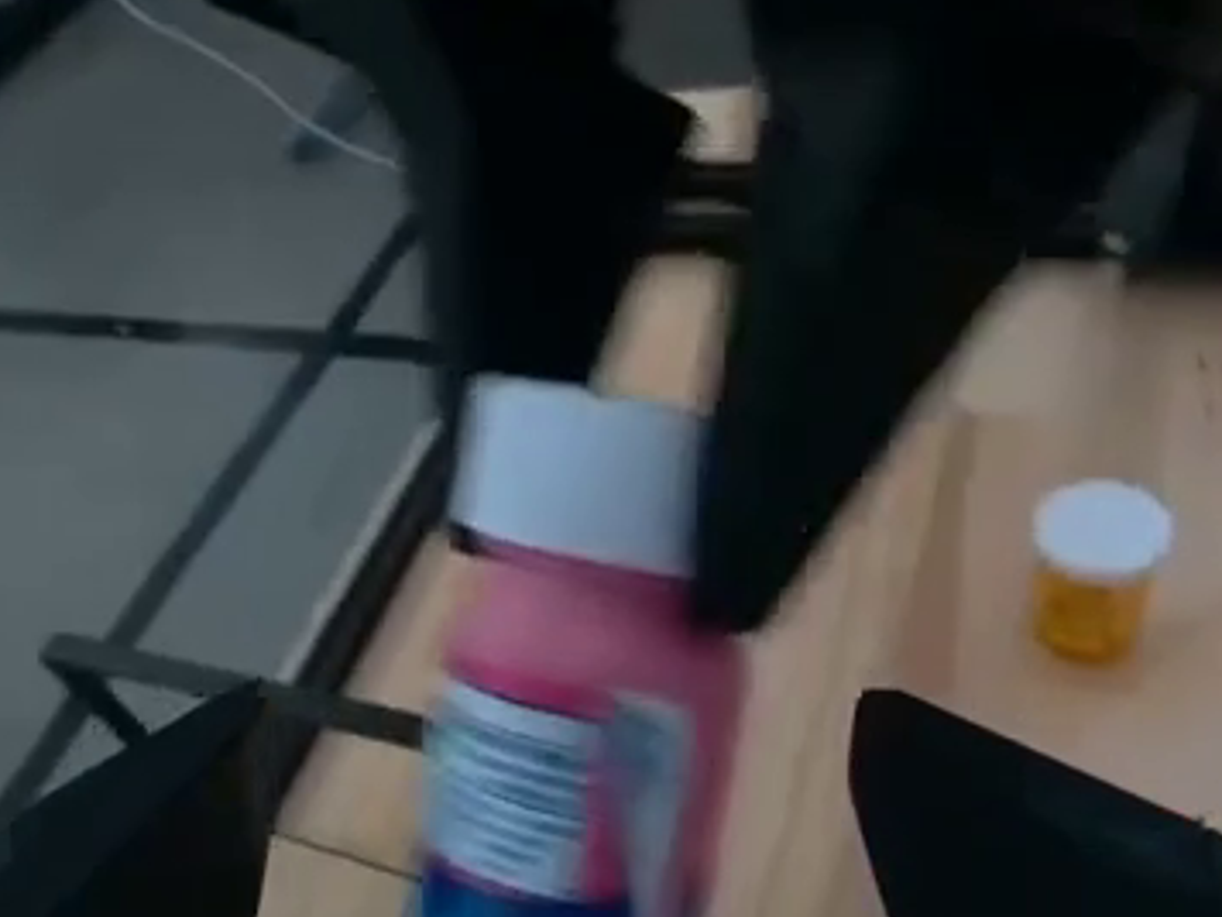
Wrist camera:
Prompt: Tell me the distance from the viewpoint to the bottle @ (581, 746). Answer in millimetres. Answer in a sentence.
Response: From the viewpoint of this photo, the bottle @ (581, 746) is 120 mm away.

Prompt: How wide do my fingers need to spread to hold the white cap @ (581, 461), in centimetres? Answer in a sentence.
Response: The real width of the white cap @ (581, 461) is roughly 1.7 cm.

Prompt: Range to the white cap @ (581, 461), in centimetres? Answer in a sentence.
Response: The distance between the lens and the white cap @ (581, 461) is 11.7 cm.

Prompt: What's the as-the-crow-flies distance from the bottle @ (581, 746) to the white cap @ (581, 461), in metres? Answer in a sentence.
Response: The estimated distance from the white cap @ (581, 461) to the bottle @ (581, 746) is 0.031 m.

